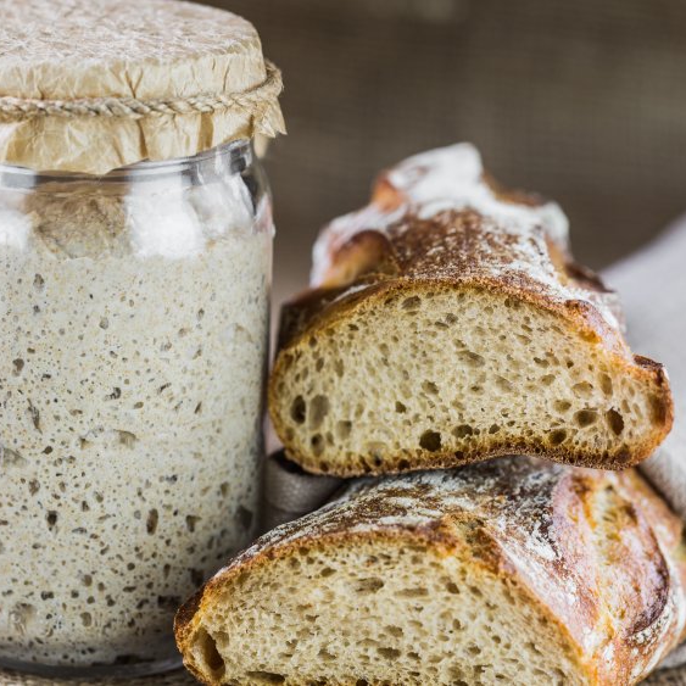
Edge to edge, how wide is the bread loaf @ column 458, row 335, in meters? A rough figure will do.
About 0.09 meters.
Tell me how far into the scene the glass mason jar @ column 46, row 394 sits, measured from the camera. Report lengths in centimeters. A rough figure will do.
About 46 centimeters.
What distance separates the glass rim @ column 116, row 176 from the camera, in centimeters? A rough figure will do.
About 46 centimeters.
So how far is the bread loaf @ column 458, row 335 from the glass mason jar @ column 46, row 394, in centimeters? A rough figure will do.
About 9 centimeters.
